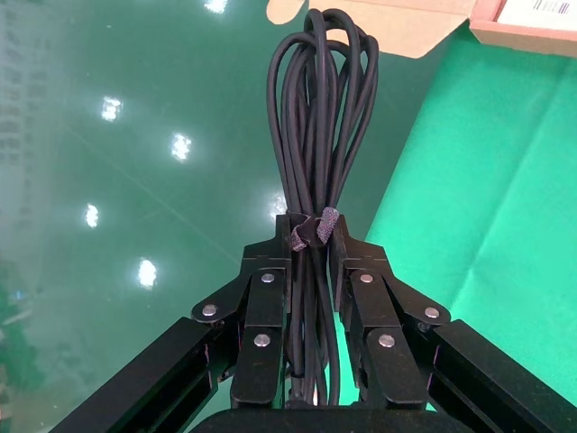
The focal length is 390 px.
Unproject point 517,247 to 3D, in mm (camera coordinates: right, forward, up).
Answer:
(224, 380, -31)

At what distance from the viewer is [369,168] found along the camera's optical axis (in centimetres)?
46.4

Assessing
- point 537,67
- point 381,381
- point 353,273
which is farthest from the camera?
point 537,67

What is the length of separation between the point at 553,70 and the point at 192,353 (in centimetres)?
40.4

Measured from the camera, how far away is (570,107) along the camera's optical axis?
0.348m

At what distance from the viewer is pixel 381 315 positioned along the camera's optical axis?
4.07 inches

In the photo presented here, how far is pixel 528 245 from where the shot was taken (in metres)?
0.375

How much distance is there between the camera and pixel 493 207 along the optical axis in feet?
1.277

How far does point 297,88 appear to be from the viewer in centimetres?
15.6

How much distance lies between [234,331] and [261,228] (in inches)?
15.80

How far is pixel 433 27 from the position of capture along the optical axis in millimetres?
396

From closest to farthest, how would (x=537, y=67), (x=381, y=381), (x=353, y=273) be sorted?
(x=381, y=381)
(x=353, y=273)
(x=537, y=67)

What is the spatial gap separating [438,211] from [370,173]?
0.090 m

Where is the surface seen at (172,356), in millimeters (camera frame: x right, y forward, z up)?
(-27, 91, -33)

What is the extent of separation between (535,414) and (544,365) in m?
0.374

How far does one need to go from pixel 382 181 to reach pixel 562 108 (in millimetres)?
182

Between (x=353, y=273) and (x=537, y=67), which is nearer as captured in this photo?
(x=353, y=273)

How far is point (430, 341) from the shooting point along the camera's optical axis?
0.339ft

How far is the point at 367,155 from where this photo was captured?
464 mm

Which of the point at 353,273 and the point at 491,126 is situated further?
the point at 491,126

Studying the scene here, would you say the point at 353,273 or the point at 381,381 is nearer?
the point at 381,381

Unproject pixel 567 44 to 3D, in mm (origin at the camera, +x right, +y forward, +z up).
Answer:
(240, 335, 148)

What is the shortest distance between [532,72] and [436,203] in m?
0.149
